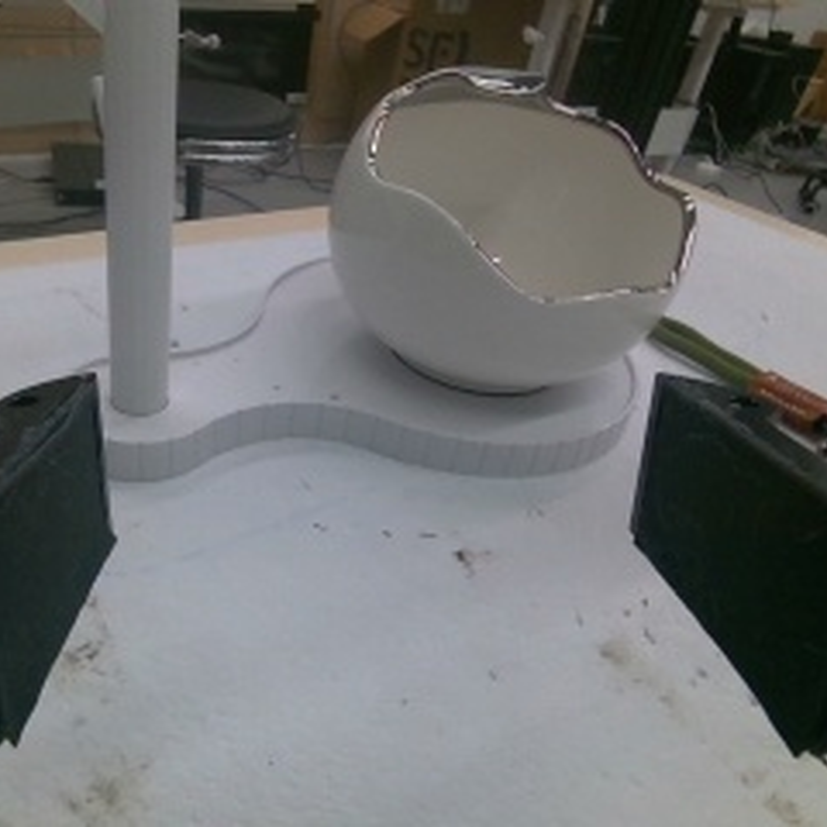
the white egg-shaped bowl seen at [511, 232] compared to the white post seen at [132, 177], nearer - The white post.
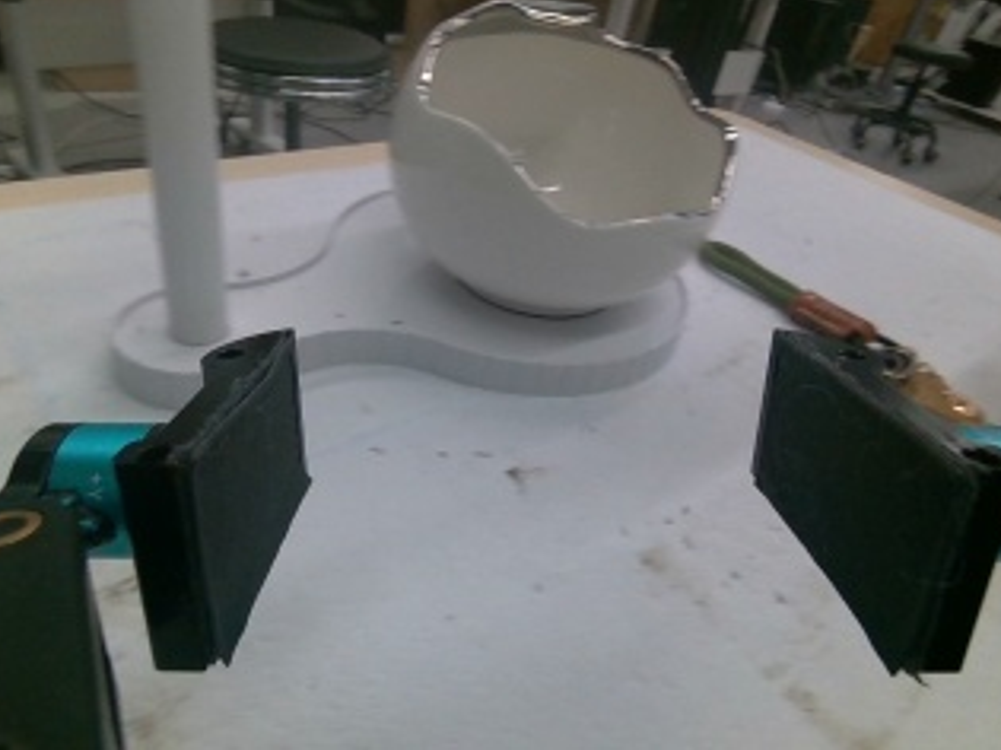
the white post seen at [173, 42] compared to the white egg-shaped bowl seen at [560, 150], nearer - The white post.
